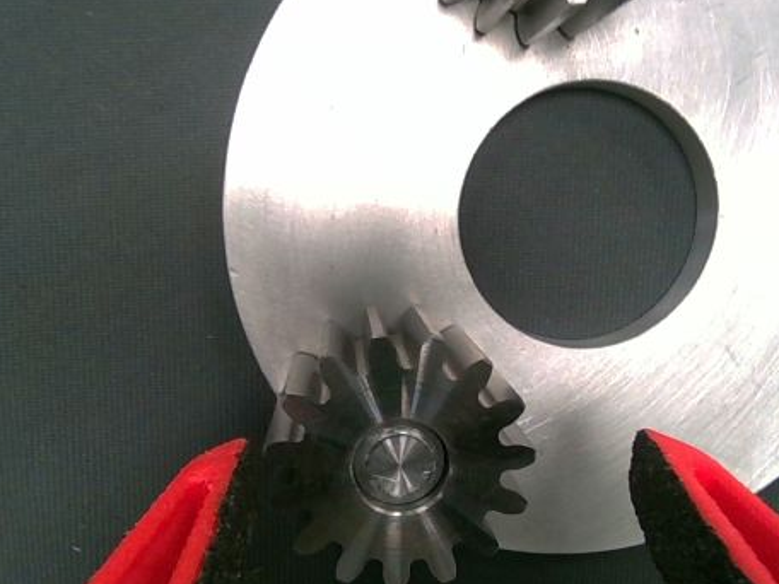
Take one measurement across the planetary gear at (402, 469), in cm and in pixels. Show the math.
True size: about 4.5 cm
Edge pixels: (373, 309), (419, 559)
Size in the image = sqrt((419 - 373)^2 + (559 - 309)^2) = 254 px
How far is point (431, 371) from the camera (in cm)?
10.2
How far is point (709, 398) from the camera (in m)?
0.135
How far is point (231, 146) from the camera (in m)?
0.121
